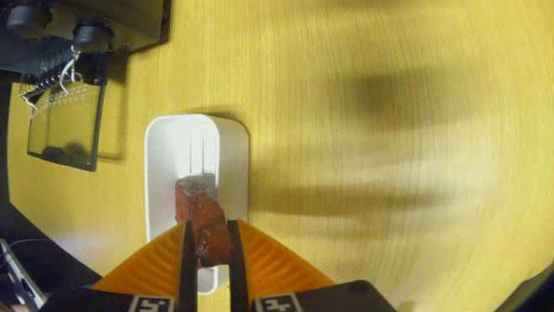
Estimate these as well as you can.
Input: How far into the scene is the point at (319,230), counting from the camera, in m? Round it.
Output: Approximately 0.21 metres.
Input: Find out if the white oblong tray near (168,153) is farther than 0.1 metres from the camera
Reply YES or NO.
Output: YES.
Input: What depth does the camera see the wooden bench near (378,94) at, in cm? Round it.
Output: Approximately 18 centimetres.
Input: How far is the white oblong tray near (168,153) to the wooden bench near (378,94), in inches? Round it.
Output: Approximately 7 inches.
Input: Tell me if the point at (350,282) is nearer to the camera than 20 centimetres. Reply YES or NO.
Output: YES.
